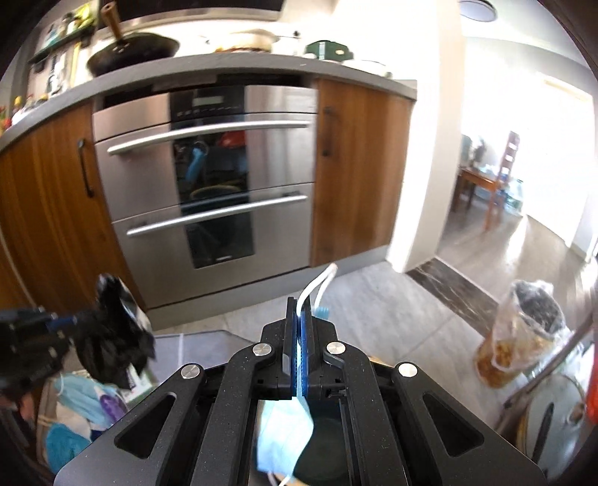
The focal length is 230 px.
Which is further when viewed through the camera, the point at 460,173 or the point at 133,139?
the point at 460,173

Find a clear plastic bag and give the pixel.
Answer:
[523,333]

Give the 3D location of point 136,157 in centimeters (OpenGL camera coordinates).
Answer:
(-37.2, 20.6, -40.3)

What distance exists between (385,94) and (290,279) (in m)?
0.739

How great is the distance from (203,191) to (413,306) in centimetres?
81.9

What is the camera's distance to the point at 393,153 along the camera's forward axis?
0.754 meters

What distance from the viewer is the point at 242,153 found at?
0.527 m

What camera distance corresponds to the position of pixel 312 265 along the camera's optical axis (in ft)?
2.722

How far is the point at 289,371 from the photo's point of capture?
71 mm

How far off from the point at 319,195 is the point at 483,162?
296.9 centimetres

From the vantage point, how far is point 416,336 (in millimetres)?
670

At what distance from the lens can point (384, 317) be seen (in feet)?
2.479

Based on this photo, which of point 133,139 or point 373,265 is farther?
point 373,265

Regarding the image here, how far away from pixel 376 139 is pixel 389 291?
58.3cm

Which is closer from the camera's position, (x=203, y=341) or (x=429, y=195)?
(x=203, y=341)

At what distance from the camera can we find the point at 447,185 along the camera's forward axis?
835mm

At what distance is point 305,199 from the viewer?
631mm

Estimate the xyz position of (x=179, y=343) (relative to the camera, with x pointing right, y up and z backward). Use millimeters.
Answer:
(-241, -194, -391)
